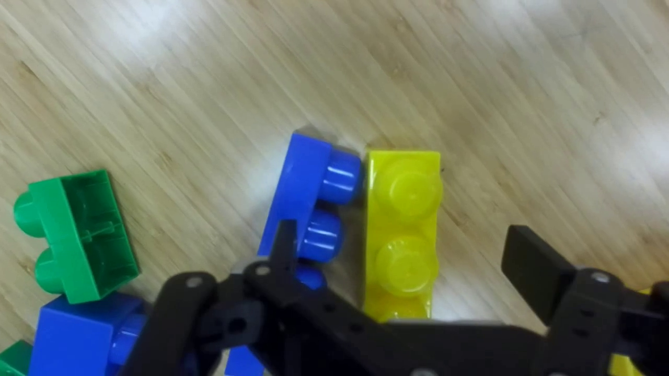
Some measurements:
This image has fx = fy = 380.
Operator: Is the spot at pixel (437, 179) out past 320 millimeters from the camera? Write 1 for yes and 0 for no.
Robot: 0
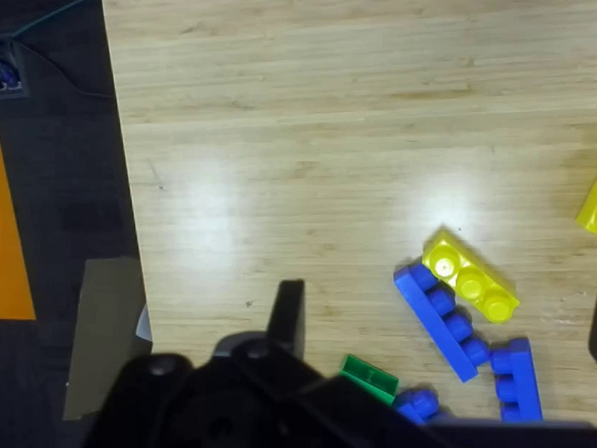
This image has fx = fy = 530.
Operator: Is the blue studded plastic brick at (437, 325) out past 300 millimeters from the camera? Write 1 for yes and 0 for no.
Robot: 1
